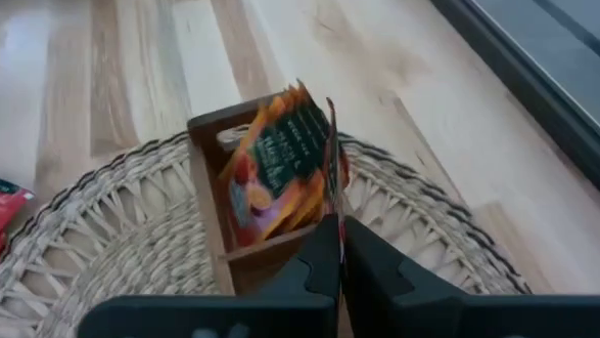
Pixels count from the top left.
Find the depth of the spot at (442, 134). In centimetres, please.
The camera is 26.7 centimetres from the spot at (442, 134).
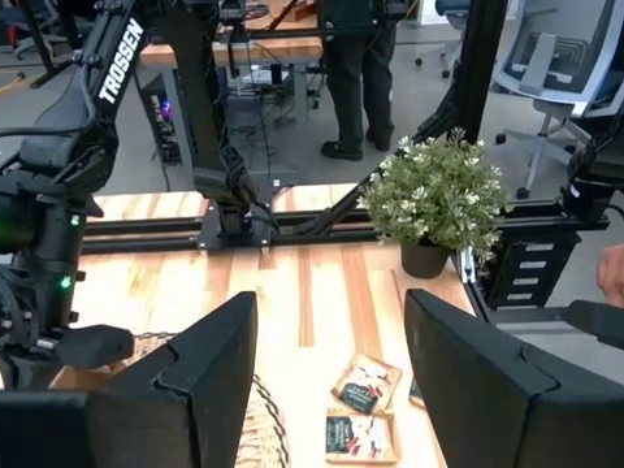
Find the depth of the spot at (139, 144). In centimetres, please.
The camera is 273.6 centimetres from the spot at (139, 144).
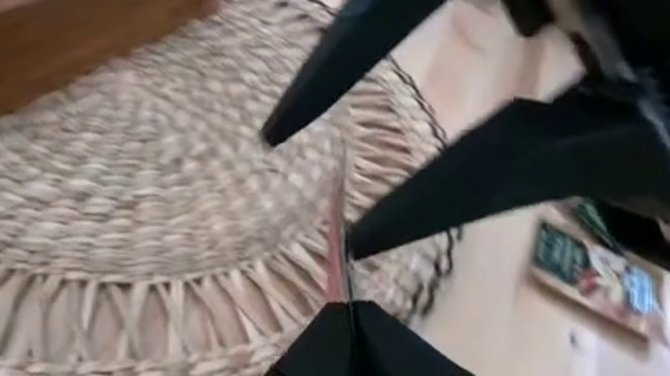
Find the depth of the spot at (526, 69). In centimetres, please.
The camera is 46.3 centimetres from the spot at (526, 69).
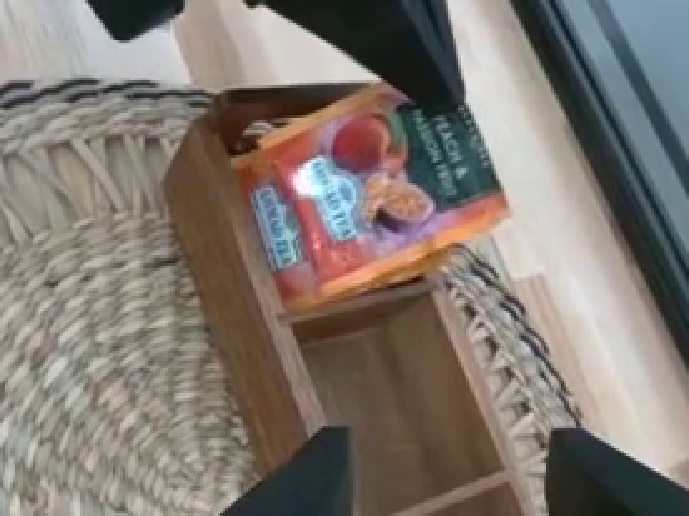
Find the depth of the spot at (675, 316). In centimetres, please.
The camera is 44.6 centimetres from the spot at (675, 316).
